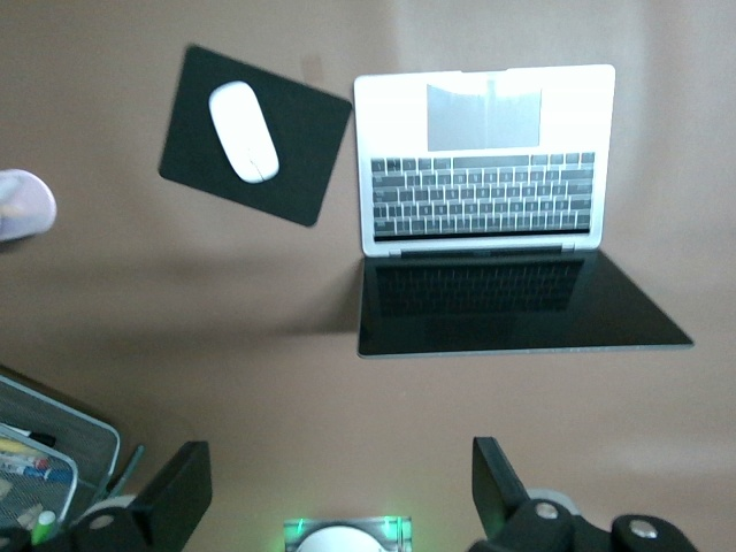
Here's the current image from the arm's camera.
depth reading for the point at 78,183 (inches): 22.2
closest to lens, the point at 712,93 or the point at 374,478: point at 712,93
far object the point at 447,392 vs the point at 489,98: point at 447,392
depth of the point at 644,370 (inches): 23.9
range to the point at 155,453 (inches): 25.8
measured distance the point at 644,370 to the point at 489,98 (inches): 16.6
